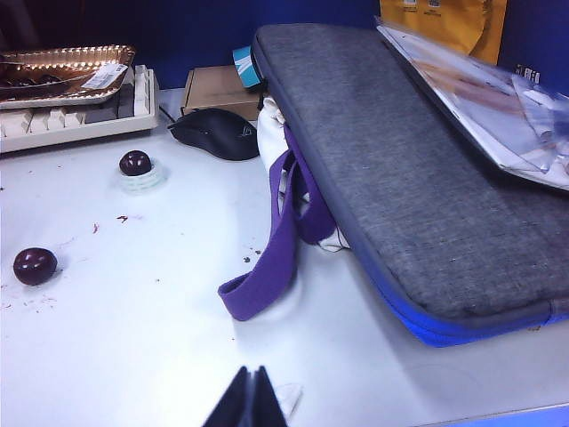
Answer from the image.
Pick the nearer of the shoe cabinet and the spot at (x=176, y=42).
Can't see any shoe cabinet
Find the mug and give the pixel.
Not in this picture
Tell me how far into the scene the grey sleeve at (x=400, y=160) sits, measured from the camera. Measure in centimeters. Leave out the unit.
29.7
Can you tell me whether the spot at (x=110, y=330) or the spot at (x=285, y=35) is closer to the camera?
spot at (x=110, y=330)
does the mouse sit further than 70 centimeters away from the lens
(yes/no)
No
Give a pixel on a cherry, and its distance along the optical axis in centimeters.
(x=35, y=265), 30.7 centimeters
